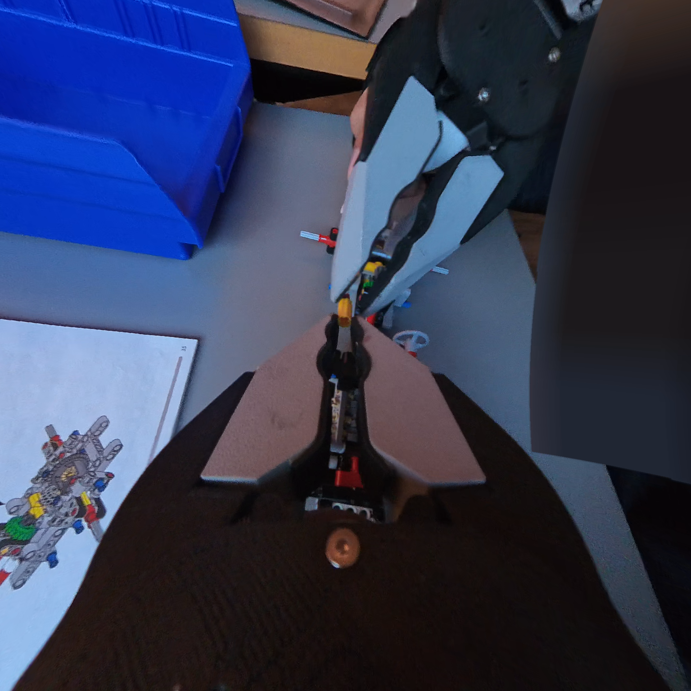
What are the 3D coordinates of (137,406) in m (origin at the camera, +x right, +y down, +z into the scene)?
(-0.132, 0.038, 0.183)

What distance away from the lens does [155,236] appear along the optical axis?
0.676 feet

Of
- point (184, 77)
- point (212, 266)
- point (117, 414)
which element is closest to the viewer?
point (117, 414)

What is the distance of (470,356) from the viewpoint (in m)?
0.245

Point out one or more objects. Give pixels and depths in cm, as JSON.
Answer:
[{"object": "blue bin", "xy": [112, 112], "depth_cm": 28.4}, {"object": "white wheel", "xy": [410, 340], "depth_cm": 19.6}, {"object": "grey table", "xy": [243, 280], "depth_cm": 23.7}, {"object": "open instruction booklet", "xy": [75, 430], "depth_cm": 17.2}]

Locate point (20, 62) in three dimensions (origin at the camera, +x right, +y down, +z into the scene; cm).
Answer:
(-30.5, -26.6, 27.2)

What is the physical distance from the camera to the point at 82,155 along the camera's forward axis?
5.74 inches

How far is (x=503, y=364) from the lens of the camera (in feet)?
0.811

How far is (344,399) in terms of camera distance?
0.182 meters

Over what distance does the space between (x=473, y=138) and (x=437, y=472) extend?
0.163m

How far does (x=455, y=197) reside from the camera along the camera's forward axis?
14.4cm

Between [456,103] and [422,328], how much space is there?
151 mm

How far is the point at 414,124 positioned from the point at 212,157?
161 millimetres

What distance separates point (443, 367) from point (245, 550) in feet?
0.692

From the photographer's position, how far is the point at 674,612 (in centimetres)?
18.7

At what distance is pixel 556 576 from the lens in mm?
50

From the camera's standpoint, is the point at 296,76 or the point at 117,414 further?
the point at 296,76

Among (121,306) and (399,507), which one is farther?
(121,306)
